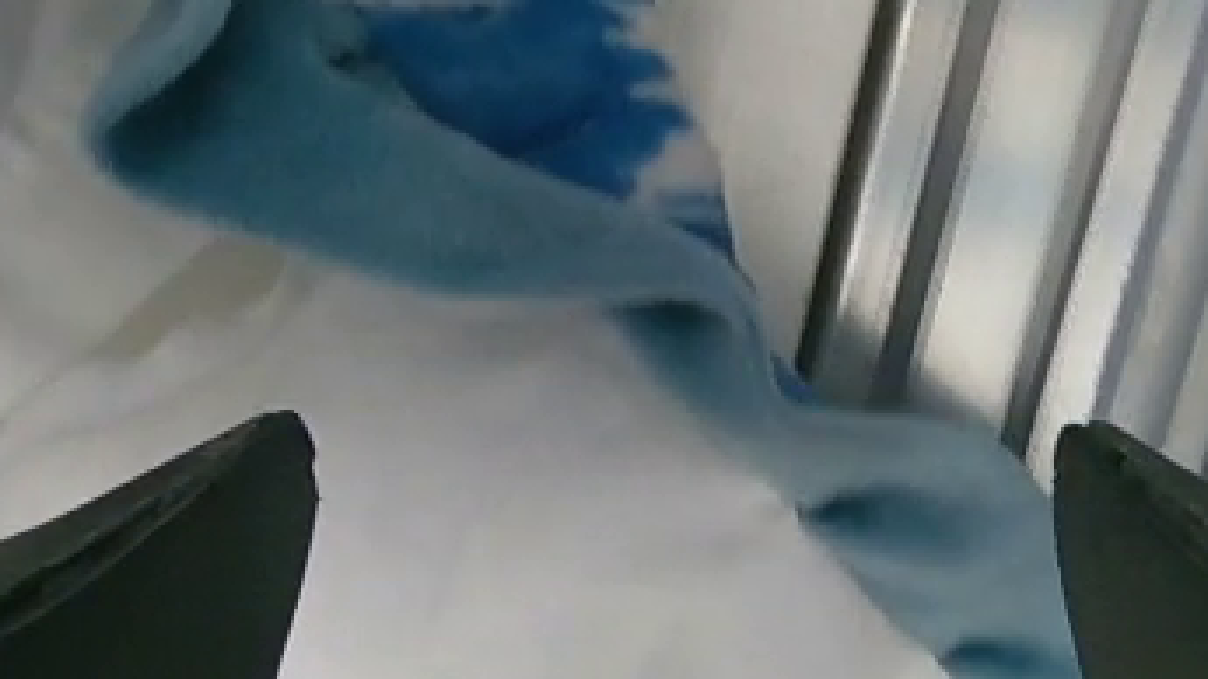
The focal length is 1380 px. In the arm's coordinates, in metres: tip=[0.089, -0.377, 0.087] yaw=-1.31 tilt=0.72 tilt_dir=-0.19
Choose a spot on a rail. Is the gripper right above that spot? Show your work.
Rail: at (1129, 134)
Where the gripper would land: (547, 290)
Gap right in the picture ≈ 0.107 m
Gap up in the picture ≈ 0.019 m
Picture right, in the arm's axes = (cos(yaw), sin(yaw)) = (cos(-1.31), sin(-1.31)) = (0.258, -0.966)
Picture up, in the arm's axes = (-sin(yaw), cos(yaw)) = (0.966, 0.258)
Move = gap right · picture right + gap up · picture up = 0.107 · (0.258, -0.966) + 0.019 · (0.966, 0.258) = (0.046, -0.098) m
Goal = tip + move = (0.089, -0.377) + (0.046, -0.098) = (0.135, -0.475) m
Length of the move = √(0.046² + (-0.098)²) = 0.108 m
Lined up (within 0.02 m)? 0.108 ≥ 0.02, so no
